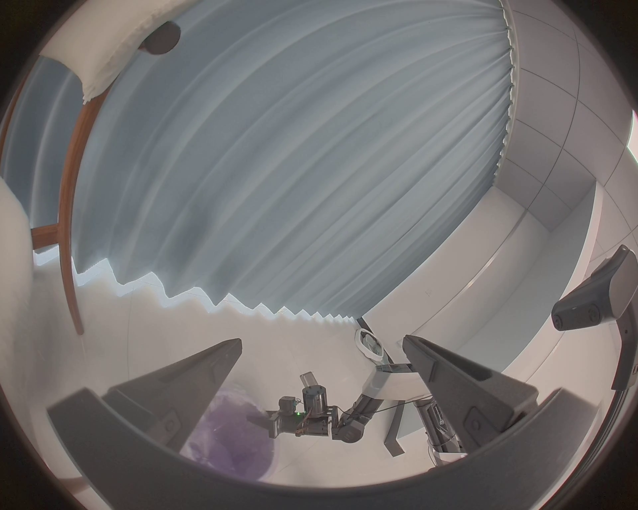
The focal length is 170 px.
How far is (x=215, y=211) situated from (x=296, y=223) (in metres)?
0.28

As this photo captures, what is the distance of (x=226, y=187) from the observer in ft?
1.50

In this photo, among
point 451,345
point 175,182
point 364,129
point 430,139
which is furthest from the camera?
point 451,345

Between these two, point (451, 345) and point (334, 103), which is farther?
point (451, 345)

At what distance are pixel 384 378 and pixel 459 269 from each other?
7.037 ft

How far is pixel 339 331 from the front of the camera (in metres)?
1.65

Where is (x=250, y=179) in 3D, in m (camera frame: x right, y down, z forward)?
(-0.193, -0.214, 0.439)

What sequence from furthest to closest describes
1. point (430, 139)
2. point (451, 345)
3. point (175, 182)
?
point (451, 345)
point (430, 139)
point (175, 182)

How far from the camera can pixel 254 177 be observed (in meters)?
0.44

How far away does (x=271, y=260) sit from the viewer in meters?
0.81

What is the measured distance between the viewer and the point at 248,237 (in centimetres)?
65.0

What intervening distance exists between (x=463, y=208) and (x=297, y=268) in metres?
1.85

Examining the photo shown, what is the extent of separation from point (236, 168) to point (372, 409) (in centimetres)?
69.7

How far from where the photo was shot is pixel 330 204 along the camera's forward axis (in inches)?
28.58

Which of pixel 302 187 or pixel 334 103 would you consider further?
pixel 302 187

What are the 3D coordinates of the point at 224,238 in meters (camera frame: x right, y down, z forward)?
(-0.355, -0.065, 0.594)

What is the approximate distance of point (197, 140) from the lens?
0.30 m

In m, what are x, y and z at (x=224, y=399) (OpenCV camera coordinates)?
(-0.219, 0.333, 0.294)

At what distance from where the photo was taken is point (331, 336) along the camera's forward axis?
143.7cm

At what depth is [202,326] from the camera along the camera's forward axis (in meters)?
0.62

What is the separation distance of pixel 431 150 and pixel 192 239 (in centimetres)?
114.7

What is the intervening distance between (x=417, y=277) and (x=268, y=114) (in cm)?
220.6

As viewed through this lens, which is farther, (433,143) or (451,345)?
(451,345)
